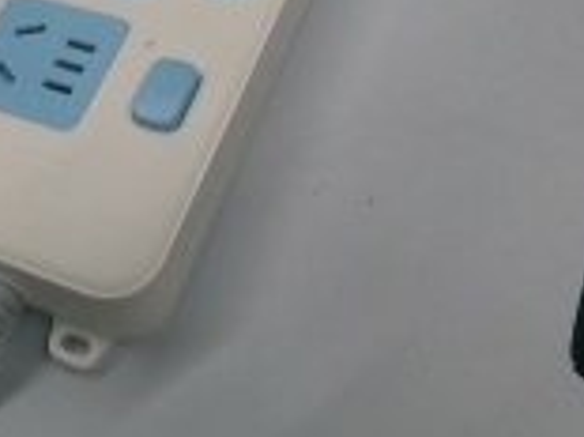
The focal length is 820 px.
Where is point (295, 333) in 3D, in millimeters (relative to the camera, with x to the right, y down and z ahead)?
(0, 26, 192)

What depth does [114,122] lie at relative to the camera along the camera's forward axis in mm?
180

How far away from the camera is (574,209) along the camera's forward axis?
0.690 ft

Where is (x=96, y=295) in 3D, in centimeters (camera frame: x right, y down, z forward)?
(-4.0, 1.6, 16.3)

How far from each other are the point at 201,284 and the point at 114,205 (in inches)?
1.35

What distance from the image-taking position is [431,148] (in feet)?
0.71

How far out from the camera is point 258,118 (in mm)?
206

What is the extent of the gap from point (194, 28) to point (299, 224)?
0.177ft

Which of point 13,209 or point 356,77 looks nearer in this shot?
point 13,209

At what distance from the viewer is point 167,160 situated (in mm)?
177

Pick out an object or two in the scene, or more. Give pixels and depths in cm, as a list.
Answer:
- power strip [129, 28]: 19.3 cm

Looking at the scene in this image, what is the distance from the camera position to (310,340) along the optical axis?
19.1 cm

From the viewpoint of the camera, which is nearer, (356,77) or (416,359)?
(416,359)

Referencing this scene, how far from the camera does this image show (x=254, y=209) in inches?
8.10

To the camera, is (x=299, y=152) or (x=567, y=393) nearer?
(x=567, y=393)

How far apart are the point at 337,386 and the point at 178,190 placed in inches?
2.20

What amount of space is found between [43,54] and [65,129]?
23 mm

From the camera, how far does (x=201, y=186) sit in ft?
0.58
